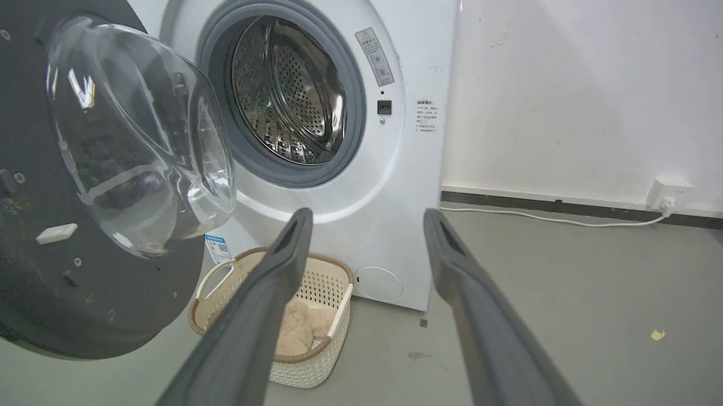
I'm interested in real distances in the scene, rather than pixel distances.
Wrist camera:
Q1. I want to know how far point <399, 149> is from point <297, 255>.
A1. 0.39 m.

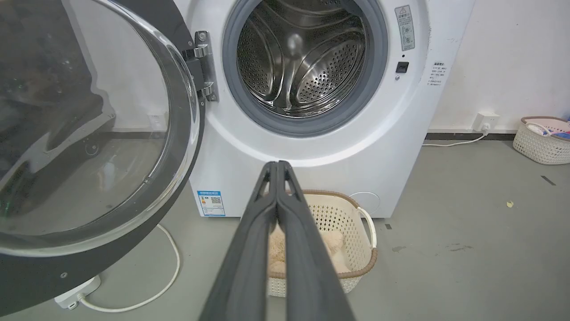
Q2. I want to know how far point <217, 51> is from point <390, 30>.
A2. 0.34 m.

